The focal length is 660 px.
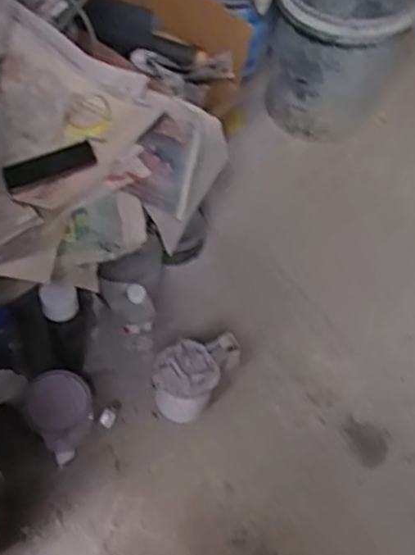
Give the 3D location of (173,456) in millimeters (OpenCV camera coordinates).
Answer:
(-65, 344, 1254)

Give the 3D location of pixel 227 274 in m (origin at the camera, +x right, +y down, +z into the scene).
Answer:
(0.043, -0.007, 1.520)

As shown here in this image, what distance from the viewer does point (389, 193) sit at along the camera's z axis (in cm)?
171.3

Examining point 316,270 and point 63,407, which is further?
point 316,270

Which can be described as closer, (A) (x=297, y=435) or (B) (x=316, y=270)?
(A) (x=297, y=435)

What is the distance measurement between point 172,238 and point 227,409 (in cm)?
35.6

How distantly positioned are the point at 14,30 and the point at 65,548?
3.006 feet

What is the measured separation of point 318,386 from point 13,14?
910 millimetres

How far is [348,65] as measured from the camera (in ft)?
5.153

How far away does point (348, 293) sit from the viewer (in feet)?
5.089

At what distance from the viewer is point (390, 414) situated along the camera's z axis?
1.369m

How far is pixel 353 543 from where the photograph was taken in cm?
120.4

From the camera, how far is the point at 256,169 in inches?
64.96

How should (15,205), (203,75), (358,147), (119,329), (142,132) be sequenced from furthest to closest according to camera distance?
(358,147), (203,75), (119,329), (142,132), (15,205)

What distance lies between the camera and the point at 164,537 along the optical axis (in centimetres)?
117.8

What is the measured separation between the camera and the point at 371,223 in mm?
1664

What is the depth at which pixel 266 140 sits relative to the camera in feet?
5.771

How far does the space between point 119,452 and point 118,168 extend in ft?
1.768

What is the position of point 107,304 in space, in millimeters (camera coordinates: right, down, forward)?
(-196, 53, 1274)

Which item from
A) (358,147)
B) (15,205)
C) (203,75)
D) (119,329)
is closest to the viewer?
(15,205)

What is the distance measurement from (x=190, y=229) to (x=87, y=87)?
40.1cm

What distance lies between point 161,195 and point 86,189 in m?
0.133
